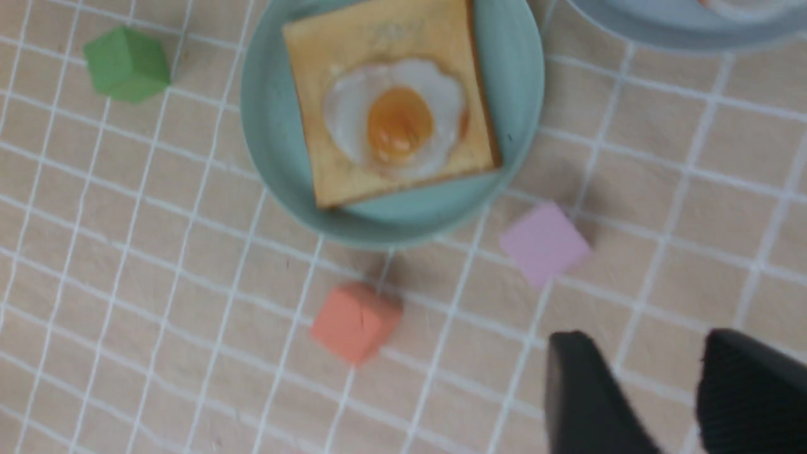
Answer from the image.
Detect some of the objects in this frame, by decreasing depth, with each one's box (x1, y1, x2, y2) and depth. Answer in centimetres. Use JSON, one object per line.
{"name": "green block", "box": [83, 26, 170, 103], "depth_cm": 37.1}
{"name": "bread slice", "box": [283, 0, 501, 208], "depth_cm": 34.4}
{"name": "red block", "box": [310, 282, 402, 366], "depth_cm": 32.5}
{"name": "teal plate", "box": [241, 0, 544, 249], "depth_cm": 32.4}
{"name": "fried egg", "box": [323, 58, 467, 179], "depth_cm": 31.9}
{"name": "pink block", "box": [500, 203, 591, 288], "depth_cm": 29.3}

